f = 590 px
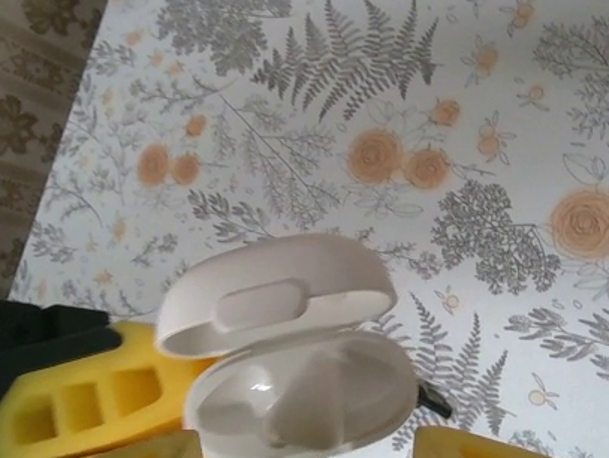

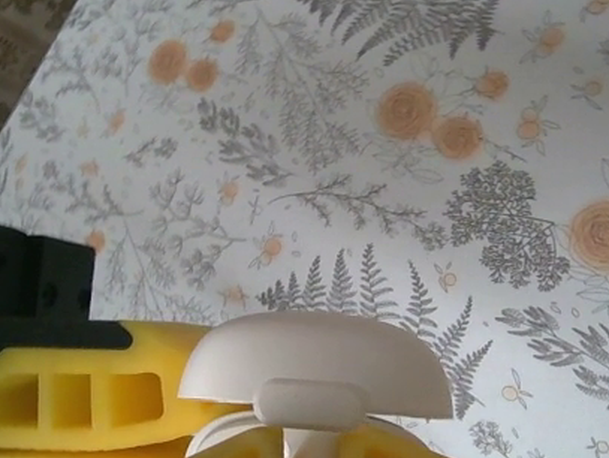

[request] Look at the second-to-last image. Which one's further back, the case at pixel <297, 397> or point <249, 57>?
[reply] point <249, 57>
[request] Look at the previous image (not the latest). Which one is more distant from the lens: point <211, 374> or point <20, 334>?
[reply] point <20, 334>
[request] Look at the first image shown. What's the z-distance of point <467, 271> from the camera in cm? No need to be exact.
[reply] ~37 cm
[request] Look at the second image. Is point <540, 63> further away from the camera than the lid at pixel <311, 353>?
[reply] yes
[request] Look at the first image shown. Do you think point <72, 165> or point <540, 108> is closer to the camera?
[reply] point <540, 108>
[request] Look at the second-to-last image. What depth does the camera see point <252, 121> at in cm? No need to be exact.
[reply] ~48 cm
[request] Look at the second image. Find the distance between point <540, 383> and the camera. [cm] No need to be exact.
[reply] ~33 cm
